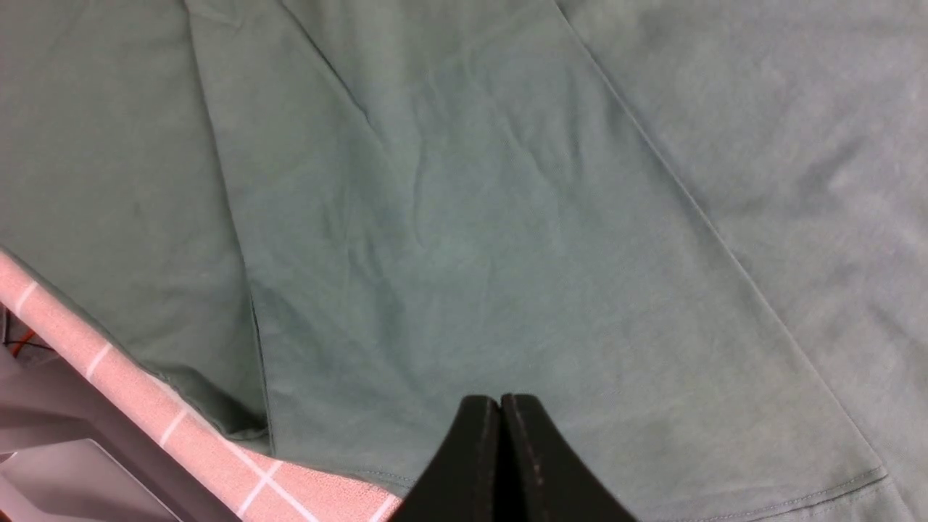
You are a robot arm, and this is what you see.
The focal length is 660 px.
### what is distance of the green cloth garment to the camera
Around 28.4 centimeters.

